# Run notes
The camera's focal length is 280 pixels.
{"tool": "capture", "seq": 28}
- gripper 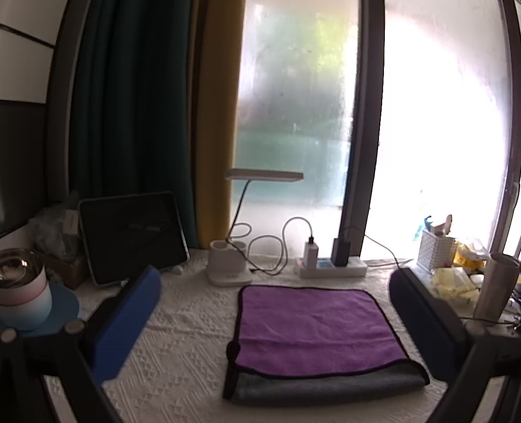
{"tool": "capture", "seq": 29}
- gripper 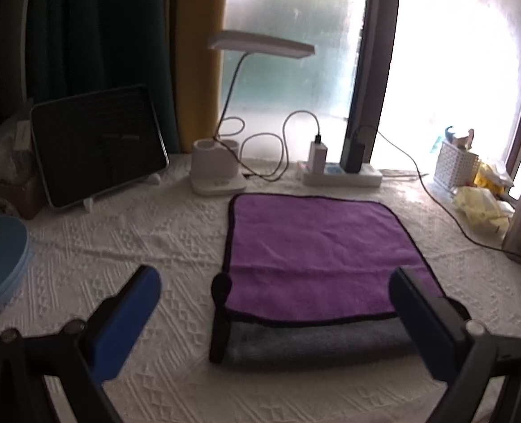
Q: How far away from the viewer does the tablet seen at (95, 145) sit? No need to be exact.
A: 403mm
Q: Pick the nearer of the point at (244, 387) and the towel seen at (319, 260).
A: the point at (244, 387)
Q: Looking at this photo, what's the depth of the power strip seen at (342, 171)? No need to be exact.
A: 567mm
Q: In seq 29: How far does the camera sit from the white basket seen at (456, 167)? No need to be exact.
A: 544mm
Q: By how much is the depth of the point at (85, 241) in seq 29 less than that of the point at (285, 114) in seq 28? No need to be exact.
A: 458mm
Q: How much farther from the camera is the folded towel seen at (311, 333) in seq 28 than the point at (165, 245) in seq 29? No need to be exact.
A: 93mm
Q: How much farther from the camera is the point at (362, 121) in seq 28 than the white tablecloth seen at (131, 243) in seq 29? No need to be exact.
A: 418mm
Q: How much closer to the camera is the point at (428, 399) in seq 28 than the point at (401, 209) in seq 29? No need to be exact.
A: 225mm
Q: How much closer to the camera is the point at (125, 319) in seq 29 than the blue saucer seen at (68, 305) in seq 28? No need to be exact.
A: 278mm
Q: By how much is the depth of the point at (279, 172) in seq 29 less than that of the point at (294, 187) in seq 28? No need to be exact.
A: 261mm
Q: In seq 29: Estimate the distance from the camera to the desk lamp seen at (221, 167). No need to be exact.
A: 507mm
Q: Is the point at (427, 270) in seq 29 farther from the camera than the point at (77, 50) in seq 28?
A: no
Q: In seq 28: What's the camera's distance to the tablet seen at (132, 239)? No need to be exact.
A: 552mm
